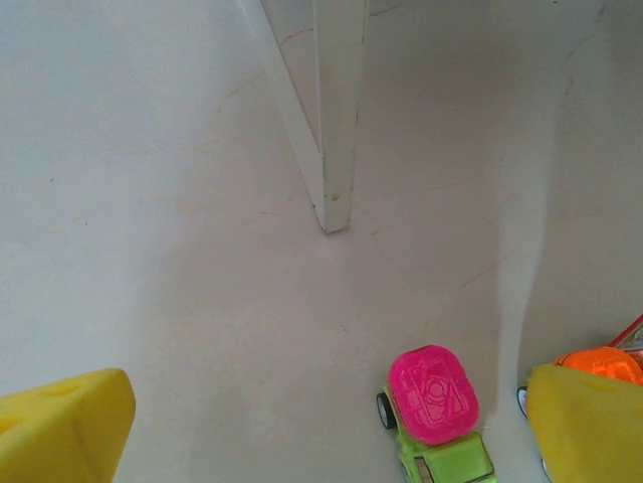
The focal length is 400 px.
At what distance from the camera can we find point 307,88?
0.696 feet

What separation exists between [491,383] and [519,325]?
0.091ft

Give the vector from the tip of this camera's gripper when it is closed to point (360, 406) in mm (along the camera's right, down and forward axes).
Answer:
(13, 29, 60)

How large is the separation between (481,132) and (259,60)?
126mm

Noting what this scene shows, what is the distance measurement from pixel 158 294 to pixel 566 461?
0.500ft

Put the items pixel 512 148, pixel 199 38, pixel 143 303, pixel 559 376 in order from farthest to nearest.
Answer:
pixel 199 38, pixel 512 148, pixel 143 303, pixel 559 376

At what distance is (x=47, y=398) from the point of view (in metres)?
0.075

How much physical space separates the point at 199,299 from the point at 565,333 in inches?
6.12

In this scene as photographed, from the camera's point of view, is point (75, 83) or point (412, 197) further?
point (75, 83)

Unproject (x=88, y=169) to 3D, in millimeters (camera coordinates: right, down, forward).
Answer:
(-115, -35, 193)

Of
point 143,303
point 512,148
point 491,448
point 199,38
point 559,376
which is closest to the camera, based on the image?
point 559,376

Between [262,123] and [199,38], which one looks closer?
[262,123]

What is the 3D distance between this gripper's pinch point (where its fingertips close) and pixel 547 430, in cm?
4.9

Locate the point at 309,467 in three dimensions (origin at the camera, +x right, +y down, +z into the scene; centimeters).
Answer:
(-0.5, 8.4, 14.6)

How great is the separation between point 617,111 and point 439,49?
0.099m

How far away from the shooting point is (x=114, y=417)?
0.087 m

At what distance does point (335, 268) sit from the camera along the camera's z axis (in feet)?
0.573

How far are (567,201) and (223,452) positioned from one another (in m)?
0.187

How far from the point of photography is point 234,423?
15.1 cm

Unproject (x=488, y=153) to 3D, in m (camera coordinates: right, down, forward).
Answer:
(0.084, -0.044, 0.197)

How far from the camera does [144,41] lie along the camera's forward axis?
0.225 m

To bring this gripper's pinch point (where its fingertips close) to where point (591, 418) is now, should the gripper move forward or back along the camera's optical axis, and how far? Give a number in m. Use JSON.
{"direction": "back", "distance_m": 0.021}

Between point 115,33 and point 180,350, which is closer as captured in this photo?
point 180,350

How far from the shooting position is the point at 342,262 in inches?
6.92

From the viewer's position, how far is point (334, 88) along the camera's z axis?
3.86 inches

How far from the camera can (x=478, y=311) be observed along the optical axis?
168 millimetres

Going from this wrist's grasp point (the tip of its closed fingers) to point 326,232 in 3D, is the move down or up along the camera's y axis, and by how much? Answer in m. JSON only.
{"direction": "up", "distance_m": 0.038}
